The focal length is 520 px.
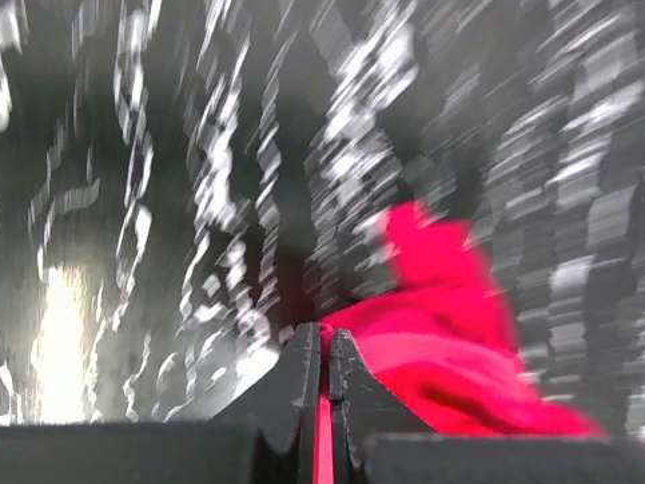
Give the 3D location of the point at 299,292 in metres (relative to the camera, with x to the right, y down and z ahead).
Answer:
(-0.018, 0.041, 0.420)

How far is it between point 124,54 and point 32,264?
6.51 inches

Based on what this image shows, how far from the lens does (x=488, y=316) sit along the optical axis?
450mm

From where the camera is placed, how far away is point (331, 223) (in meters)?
0.427

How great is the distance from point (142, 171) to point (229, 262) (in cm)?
9.3

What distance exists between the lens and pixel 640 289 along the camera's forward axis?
0.504 metres

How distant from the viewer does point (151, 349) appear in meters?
0.392

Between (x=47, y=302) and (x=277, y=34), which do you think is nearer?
(x=47, y=302)

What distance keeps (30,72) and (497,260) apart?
397 millimetres

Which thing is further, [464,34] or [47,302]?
[464,34]

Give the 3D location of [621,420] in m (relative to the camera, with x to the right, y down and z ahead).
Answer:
(0.299, 0.178, 0.501)

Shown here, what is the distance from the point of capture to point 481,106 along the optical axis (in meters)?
0.460

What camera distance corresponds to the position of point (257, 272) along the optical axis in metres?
0.412

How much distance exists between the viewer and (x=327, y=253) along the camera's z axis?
42.6cm

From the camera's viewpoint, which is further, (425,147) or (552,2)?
(552,2)

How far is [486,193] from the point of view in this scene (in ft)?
1.514

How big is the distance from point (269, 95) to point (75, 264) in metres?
0.192

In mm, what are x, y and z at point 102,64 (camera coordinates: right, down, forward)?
(-159, -127, 384)

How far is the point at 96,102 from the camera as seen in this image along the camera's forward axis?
383 millimetres

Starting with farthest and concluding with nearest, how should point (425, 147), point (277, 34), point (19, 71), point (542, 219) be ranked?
point (542, 219), point (425, 147), point (277, 34), point (19, 71)

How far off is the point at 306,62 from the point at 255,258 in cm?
16.1

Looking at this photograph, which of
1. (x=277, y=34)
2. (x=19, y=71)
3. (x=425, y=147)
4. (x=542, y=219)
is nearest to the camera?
(x=19, y=71)

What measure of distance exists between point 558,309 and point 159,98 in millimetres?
393
